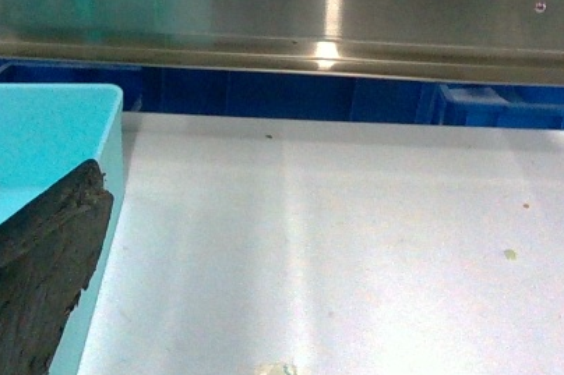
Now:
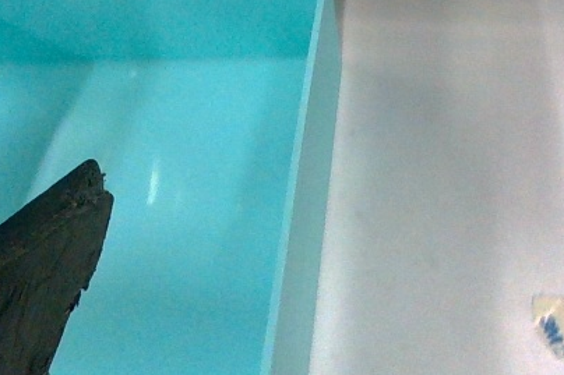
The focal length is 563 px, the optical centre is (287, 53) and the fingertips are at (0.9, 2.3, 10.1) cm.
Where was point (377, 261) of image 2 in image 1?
[132, 351]
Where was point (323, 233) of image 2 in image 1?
[87, 330]
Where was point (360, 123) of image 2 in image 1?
[133, 240]
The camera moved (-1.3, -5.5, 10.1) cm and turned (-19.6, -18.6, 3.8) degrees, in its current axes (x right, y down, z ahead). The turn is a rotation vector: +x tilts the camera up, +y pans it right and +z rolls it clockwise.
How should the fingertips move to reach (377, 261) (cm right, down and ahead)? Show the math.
Same point in image 1: (132, 351)
Lens distortion: small
With the camera's turn undone = (132, 351) rotated by (19.6, 18.6, -3.8) degrees = (338, 132)
Shift in y = 132 - 261 = -129 px
Pixels from centre = 132 - 53 = 79 px
Depth = (focal length * move down - pixels from centre * move ahead) / shift = (563 * (-5.5) - 79 * 10.1) / (-129) = (-3096.5 - 797.9) / (-129) = -3894.4 / (-129) = 30.2 cm
Right of the camera ≈ 4.9 cm
Down from the camera ≈ 11.3 cm
Offset = (right, down, depth) - fingertips = (4.9, 11.3, 30.2) - (0.9, 2.3, 10.1) = (4.0, 9.0, 20.1) cm
Between the fingers? no
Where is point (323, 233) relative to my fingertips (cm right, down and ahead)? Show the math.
Same point in image 1: (87, 330)
Lens distortion: small
With the camera's turn undone = (87, 330) rotated by (19.6, 18.6, -3.8) degrees = (298, 114)
Shift in y = 114 - 233 = -119 px
Pixels from centre = 114 - 53 = 61 px
Depth = (focal length * move down - pixels from centre * move ahead) / shift = (563 * (-5.5) - 61 * 10.1) / (-119) = (-3096.5 - 616.1) / (-119) = -3712.6 / (-119) = 31.2 cm
Right of the camera = (x - centre x) * depth / focal length = (323 - 287) * 31.2 / 563 = 2.0 cm
Down from the camera = (y - centre y) * depth / focal length = (233 - 53) * 31.2 / 563 = 10.0 cm
Offset = (right, down, depth) - fingertips = (2.0, 10.0, 31.2) - (0.9, 2.3, 10.1) = (1.1, 7.7, 21.1) cm
Between the fingers? no
